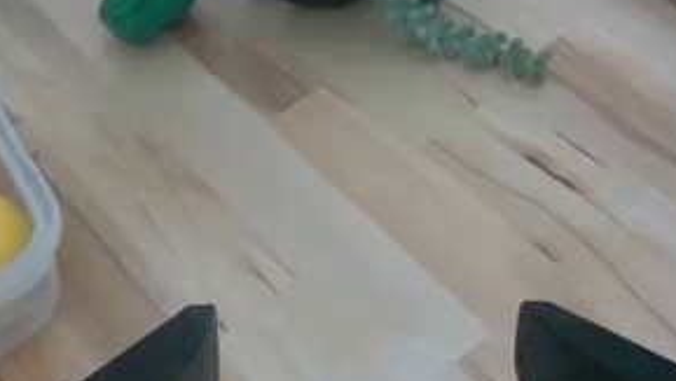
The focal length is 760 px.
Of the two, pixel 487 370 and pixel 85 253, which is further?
pixel 85 253

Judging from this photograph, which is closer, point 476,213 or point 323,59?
point 476,213

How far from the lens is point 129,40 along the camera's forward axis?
15.72 inches

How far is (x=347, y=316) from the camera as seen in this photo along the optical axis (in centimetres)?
31.4

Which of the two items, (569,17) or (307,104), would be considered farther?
(569,17)

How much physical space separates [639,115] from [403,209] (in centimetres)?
12.8

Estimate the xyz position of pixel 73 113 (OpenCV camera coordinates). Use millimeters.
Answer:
(-136, -39, 382)

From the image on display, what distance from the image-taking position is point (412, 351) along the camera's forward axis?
30.4 centimetres

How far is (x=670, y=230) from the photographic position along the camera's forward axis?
0.337 meters

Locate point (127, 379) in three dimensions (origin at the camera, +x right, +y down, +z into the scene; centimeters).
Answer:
(-2.2, 2.0, 7.8)

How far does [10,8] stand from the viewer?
43.1 centimetres

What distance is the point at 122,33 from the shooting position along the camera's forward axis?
394 mm

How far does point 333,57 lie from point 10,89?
0.172 m

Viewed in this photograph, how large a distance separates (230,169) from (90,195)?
0.067 m

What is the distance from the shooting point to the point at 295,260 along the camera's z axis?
1.082 feet

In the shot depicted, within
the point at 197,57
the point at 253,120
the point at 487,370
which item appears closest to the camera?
the point at 487,370

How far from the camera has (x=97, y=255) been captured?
1.088ft

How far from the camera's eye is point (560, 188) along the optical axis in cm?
35.0

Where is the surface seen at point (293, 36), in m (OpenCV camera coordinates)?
(-0.025, -0.084, 0.413)

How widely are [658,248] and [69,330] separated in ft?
0.828

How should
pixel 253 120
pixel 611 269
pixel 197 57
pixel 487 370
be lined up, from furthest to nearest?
pixel 197 57, pixel 253 120, pixel 611 269, pixel 487 370

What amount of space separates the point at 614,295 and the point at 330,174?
134 millimetres

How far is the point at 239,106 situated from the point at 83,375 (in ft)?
0.504
